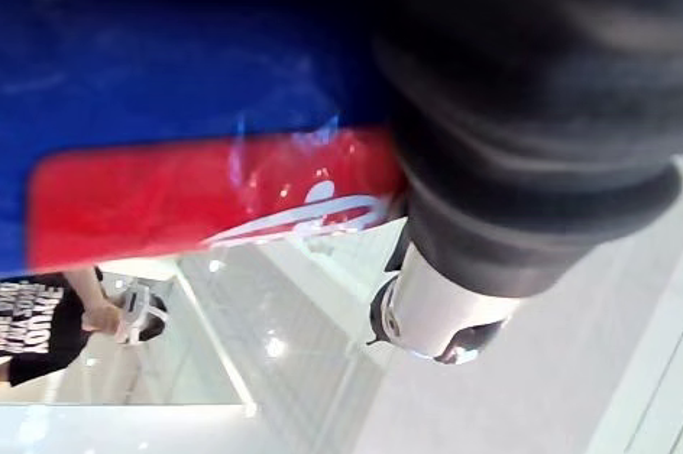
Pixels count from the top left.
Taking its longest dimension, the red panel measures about 52 mm.
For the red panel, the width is 13 mm.
